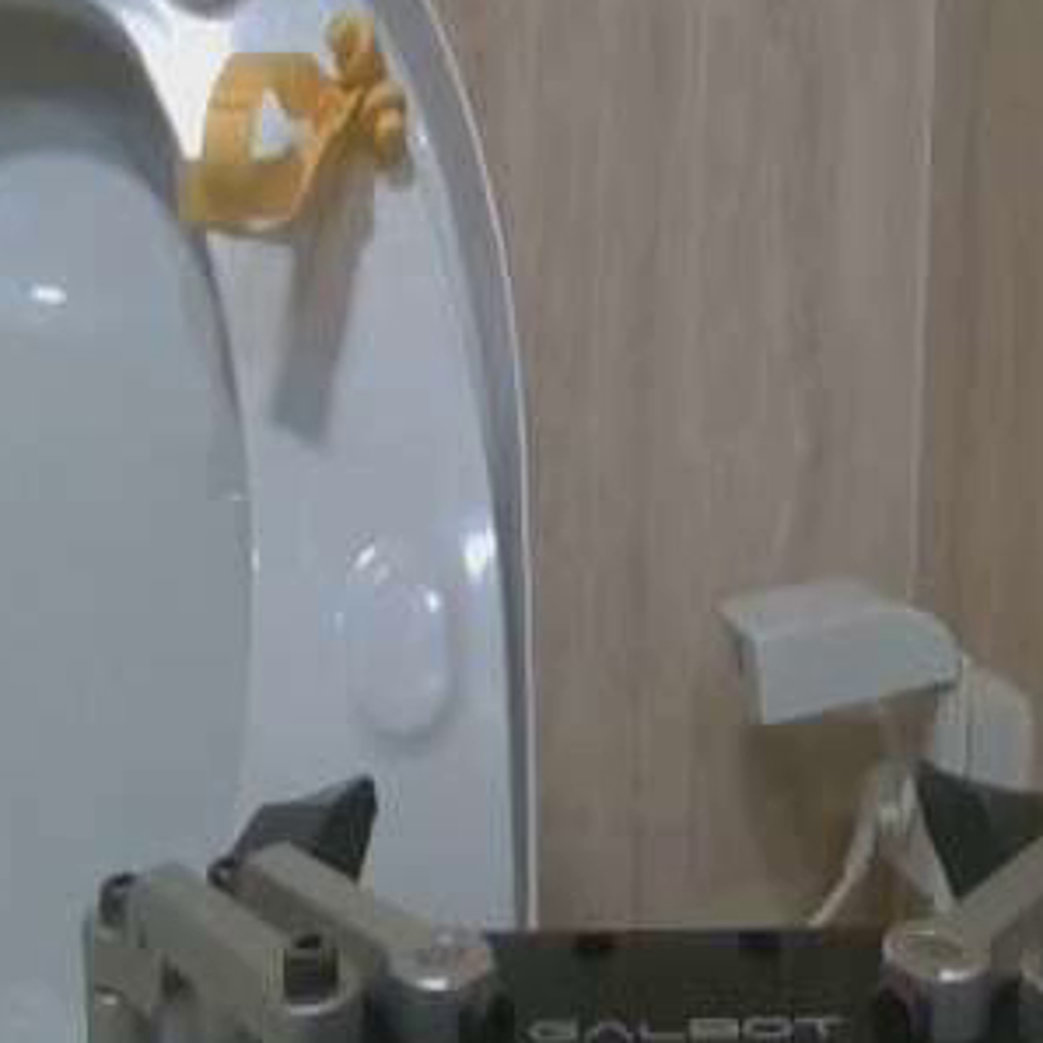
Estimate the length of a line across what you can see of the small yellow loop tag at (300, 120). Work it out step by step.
Physical size ≈ 7.0 cm
Opposite edges: (185, 170), (394, 81)
Size in the image = sqrt((394 - 185)^2 + (170 - 81)^2) = 227 px
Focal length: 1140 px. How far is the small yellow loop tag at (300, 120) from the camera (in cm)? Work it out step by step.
Depth = focal length * physical size / size in the image = 1140 * 7.0 / 227 = 35.2 cm
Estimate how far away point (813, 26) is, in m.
0.72
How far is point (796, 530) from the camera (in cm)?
69.4
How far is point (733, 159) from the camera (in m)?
0.71
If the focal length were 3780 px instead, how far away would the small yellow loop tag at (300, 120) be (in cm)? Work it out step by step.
Depth = focal length * physical size / size in the image = 3780 * 7.0 / 227 = 116.6 cm
